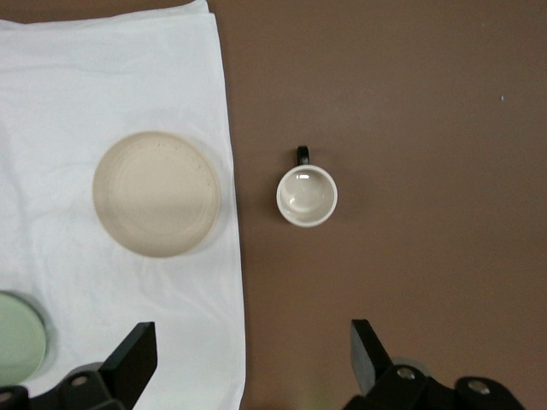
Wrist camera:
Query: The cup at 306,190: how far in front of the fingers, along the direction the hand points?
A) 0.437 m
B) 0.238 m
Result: A
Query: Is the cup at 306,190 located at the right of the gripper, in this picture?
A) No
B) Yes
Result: B
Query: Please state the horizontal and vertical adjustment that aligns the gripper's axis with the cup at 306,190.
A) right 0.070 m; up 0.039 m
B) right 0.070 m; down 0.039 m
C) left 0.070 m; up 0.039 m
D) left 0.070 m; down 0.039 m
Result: A
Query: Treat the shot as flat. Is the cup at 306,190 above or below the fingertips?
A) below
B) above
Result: B
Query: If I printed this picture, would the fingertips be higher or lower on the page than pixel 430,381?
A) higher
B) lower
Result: A
